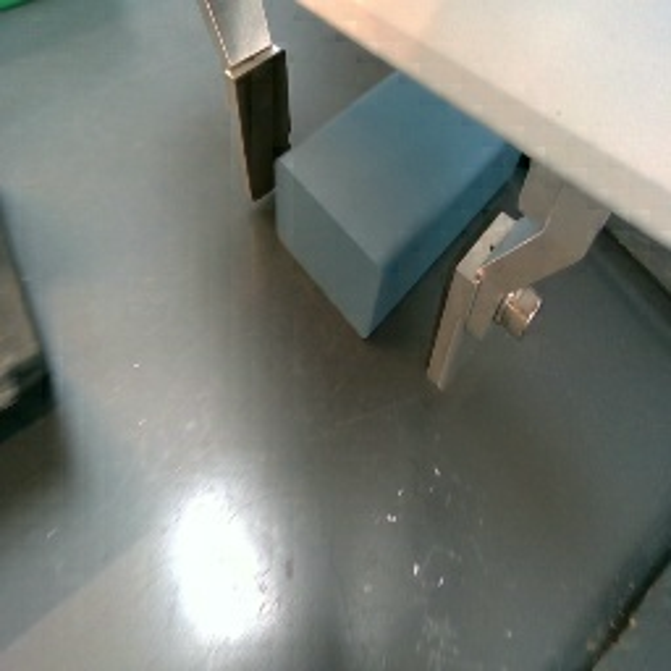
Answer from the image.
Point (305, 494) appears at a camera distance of 12.6 cm.
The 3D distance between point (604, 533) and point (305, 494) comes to 9.4 cm.
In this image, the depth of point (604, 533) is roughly 12.7 cm.
